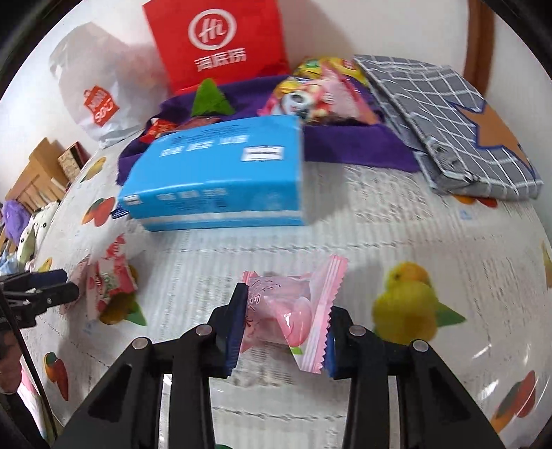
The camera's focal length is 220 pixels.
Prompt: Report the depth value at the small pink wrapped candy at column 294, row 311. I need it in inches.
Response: 3.9

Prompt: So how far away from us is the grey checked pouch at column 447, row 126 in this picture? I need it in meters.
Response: 0.197

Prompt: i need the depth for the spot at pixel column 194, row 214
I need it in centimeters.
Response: 16.1

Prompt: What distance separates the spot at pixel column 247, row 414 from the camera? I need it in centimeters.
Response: 9.3

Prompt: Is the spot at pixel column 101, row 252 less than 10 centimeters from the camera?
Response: Nope

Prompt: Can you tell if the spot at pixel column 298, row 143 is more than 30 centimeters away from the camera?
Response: Nope

